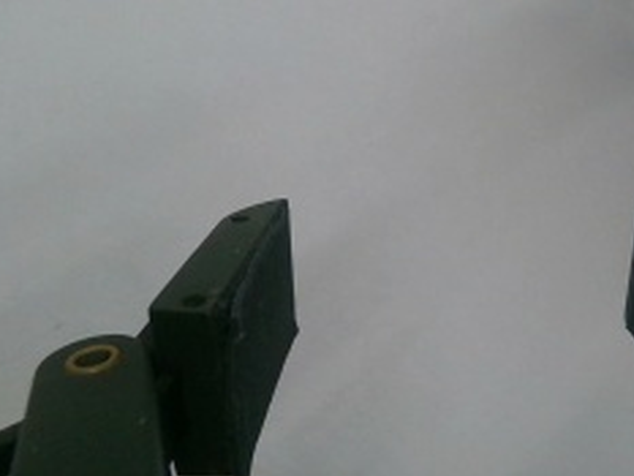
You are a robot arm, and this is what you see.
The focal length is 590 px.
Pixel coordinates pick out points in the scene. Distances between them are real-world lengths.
Question: What distance is there between pixel (398, 91) and pixel (39, 341)? Tell me briefly.
Answer: ~15 cm

Question: Camera distance of pixel (39, 341)? Tell me briefly.
Answer: About 17 cm from the camera.

Question: What margin of depth does pixel (126, 102) have over pixel (202, 303)? Tell me briefly.
Answer: Around 14 cm, I think.

Question: What's the depth to pixel (295, 42)? Tell me briefly.
Answer: I'd estimate 24 cm.

Question: Is the camera more than 47 cm away from pixel (80, 148)? Write 1 for yes and 0 for no.
Answer: 0

Question: Tell me the distance from the viewpoint to pixel (398, 91). Tell me briefly.
Answer: 23 cm from the camera.

Question: I need to know if pixel (265, 384) is closer than 7 cm to the camera. Write 1 for yes and 0 for no.
Answer: 0

Question: how far between pixel (265, 384) and pixel (202, 303)
Tell me briefly.
Answer: About 2 cm.

